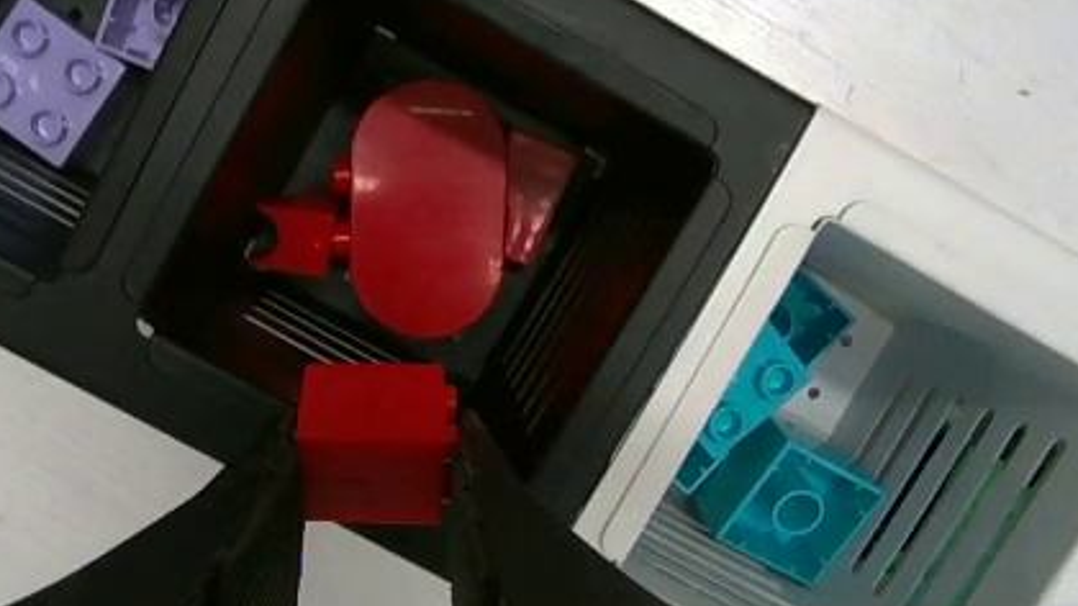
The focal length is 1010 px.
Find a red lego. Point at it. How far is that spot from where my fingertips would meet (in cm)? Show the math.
Where the fingertips would meet: at (378, 432), depth: about 14.9 cm
Red lego: at (378, 435), depth: about 13.5 cm
Ahead = object depth - fingertip depth = 13.5 - 14.9 = -1.4 cm
Right of the fingertips: about 0.1 cm
Down from the fingertips: about -0.1 cm
Straight-line distance = sqrt(ahead^2 + right^2 + down^2) = sqrt((-1.4)^2 + 0.1^2 + (-0.1)^2) = 1.4 cm
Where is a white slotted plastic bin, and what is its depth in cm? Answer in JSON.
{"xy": [1033, 409], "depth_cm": 21.4}
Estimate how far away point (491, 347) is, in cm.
28.7
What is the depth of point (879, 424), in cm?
27.0
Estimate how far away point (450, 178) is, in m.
0.247
